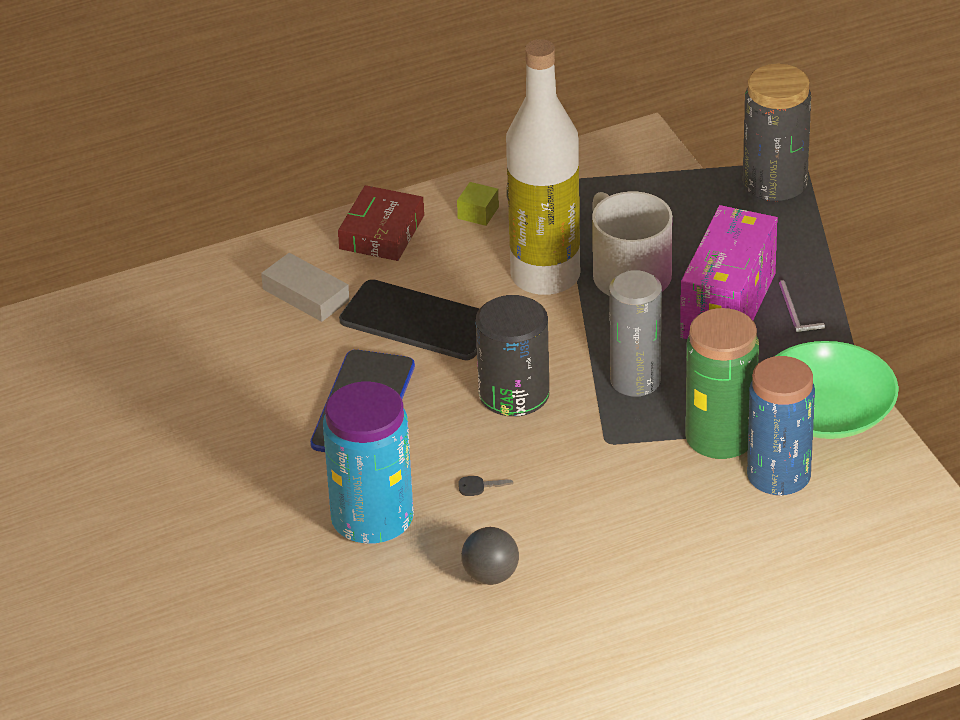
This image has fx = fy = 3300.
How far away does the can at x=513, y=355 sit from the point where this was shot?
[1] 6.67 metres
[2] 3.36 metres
[2] 3.36 metres
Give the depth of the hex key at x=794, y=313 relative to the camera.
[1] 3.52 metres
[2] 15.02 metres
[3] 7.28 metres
[1] 3.52 metres
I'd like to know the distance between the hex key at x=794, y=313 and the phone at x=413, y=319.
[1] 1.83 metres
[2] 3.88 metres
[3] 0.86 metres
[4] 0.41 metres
[4] 0.41 metres
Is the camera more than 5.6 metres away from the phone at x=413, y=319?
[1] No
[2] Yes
[1] No
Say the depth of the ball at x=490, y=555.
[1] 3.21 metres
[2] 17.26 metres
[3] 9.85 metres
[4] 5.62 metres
[1] 3.21 metres
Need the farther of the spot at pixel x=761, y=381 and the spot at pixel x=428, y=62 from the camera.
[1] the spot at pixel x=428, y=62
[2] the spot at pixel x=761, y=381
[1] the spot at pixel x=428, y=62
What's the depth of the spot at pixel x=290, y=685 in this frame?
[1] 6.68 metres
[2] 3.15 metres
[2] 3.15 metres
